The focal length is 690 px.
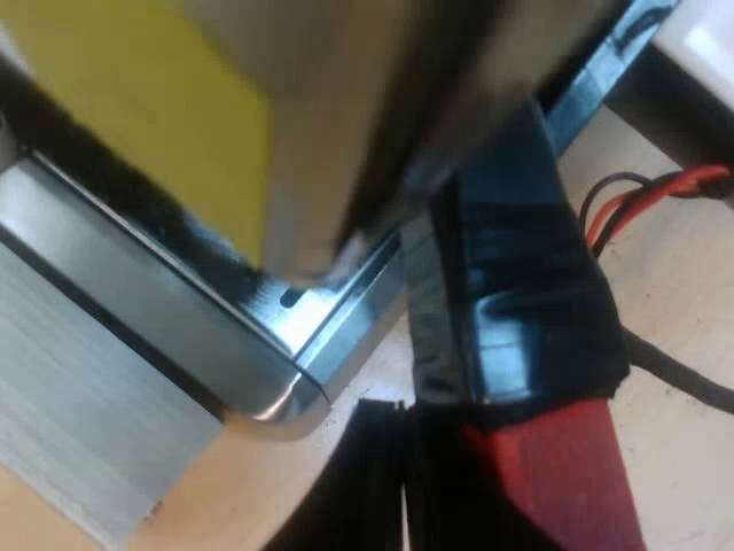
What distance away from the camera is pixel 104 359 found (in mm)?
222

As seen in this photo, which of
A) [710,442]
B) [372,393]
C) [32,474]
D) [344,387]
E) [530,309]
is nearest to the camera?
[530,309]

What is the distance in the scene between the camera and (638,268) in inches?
12.99

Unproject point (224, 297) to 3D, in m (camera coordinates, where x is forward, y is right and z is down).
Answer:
(0.228, -0.050, 0.002)

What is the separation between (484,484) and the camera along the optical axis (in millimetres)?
87

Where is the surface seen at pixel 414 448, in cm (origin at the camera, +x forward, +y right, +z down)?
(9.8, 0.5, 2.2)

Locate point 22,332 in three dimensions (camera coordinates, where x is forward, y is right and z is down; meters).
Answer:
(0.218, -0.110, 0.012)

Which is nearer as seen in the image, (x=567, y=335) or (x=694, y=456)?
(x=567, y=335)

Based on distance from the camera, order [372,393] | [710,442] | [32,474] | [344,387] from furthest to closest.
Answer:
[710,442], [372,393], [344,387], [32,474]

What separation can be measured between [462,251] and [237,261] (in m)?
0.150

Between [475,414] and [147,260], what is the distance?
162 millimetres

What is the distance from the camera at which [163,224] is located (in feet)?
0.745

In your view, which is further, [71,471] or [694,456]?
[694,456]

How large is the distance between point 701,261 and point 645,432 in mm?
89

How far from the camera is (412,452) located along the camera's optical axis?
98 millimetres

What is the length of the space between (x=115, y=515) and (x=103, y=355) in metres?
0.050

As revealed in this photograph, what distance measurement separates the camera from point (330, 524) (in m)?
0.079

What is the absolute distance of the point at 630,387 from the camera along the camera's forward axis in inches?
12.54

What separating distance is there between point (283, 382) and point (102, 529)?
0.229 feet

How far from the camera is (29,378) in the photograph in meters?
0.216

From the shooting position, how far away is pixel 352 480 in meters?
0.089

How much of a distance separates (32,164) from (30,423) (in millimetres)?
80

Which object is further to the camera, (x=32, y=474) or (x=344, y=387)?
(x=344, y=387)
